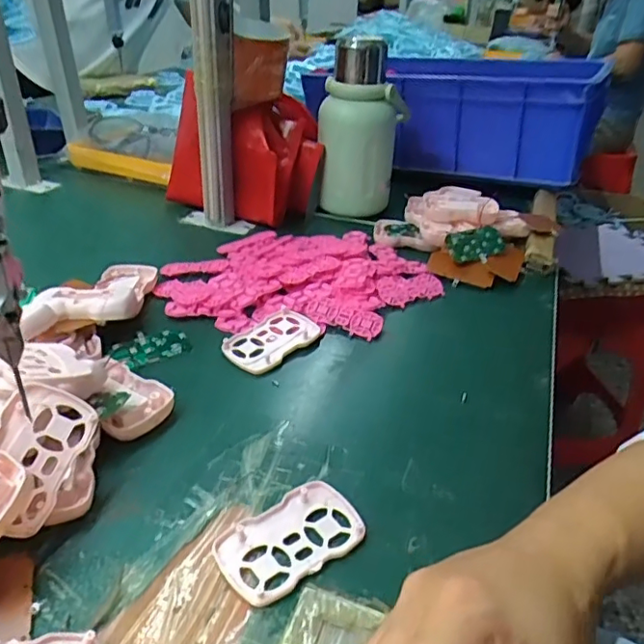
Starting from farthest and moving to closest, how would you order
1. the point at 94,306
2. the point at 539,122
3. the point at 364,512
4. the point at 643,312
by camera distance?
the point at 643,312
the point at 539,122
the point at 94,306
the point at 364,512

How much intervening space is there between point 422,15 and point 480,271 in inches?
60.97

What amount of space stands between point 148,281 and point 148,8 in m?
1.089

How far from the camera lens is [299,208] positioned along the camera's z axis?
0.764 m

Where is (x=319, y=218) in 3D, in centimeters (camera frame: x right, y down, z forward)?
(-0.3, -14.2, 78.3)

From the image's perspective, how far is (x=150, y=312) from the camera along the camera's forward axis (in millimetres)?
566

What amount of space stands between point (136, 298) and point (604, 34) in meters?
1.909

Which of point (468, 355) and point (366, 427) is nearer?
point (366, 427)

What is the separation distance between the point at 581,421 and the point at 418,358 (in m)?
1.214

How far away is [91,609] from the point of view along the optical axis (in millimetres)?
313

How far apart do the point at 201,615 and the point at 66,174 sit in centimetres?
75.4

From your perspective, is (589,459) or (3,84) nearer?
(3,84)

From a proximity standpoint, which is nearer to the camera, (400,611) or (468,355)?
(400,611)

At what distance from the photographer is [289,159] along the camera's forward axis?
72.5 centimetres

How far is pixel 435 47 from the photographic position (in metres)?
1.563

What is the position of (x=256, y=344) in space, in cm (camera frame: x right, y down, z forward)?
(-5.9, 2.1, 52.2)

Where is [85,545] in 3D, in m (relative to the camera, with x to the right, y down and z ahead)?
(-0.144, 0.136, 0.349)

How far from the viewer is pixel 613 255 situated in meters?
1.211

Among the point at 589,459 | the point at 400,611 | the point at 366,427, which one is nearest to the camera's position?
the point at 400,611

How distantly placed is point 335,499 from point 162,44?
1.389m

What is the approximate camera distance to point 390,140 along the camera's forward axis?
75.3 centimetres

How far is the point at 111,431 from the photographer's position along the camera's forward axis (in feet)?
1.376

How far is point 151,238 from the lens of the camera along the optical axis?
0.748 metres
